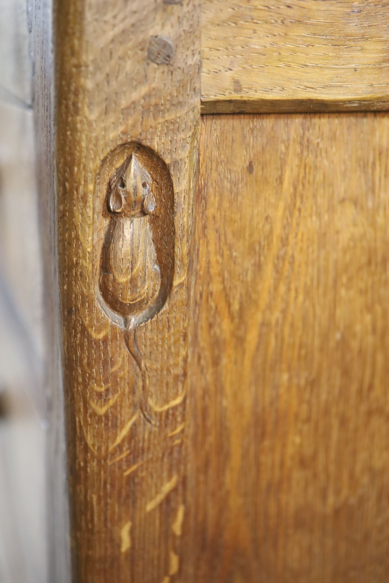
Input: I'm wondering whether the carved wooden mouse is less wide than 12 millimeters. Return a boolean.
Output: False
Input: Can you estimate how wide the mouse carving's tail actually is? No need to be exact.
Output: About 3 millimeters
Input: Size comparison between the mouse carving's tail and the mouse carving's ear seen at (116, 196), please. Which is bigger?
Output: The mouse carving's tail
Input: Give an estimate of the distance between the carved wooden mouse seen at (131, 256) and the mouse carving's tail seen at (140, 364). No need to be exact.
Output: About 45 millimeters
